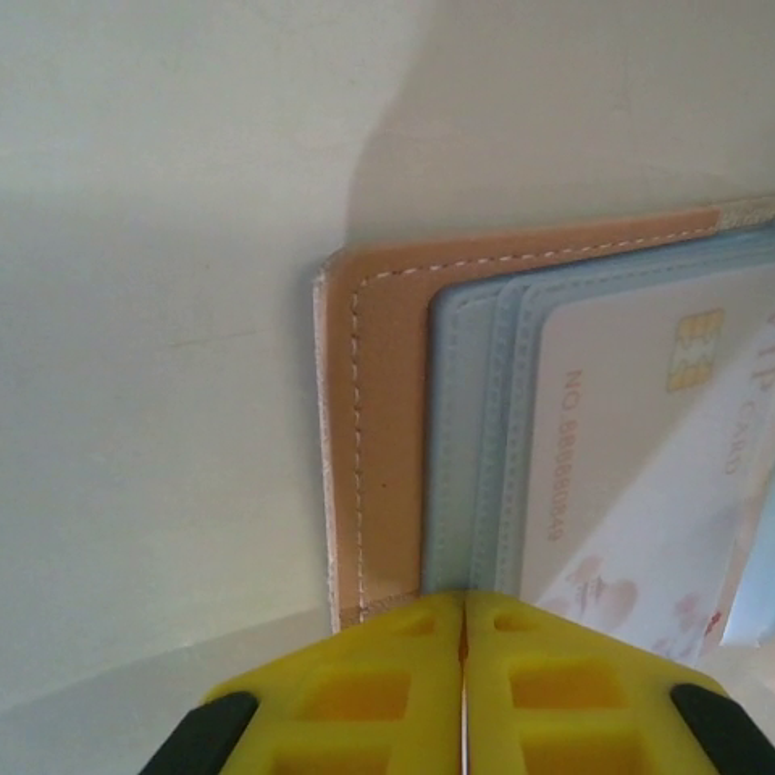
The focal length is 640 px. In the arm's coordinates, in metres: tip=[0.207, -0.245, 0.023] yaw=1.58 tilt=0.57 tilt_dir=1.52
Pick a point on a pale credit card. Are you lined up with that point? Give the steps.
Pale credit card: at (669, 380)
Where the gripper would land: (437, 591)
Offset right in the picture ≈ 0.035 m
Offset up in the picture ≈ 0.031 m
Picture right, in the arm's axes = (cos(yaw), sin(yaw)) = (cos(1.58), sin(1.58)) = (-0.009, 1.000)
Picture up, in the arm's axes = (-sin(yaw), cos(yaw)) = (-1.000, -0.009)
Move = offset right × picture right + offset up × picture up = 0.035 × (-0.009, 1.000) + 0.031 × (-1.000, -0.009) = (-0.031, 0.035) m
New position = tip + move = (0.207, -0.245) + (-0.031, 0.035) = (0.176, -0.210) m
Length of the move = √((-0.031)² + 0.035²) = 0.047 m
Lined up (within 0.02 m)? 0.047 ≥ 0.02, so no
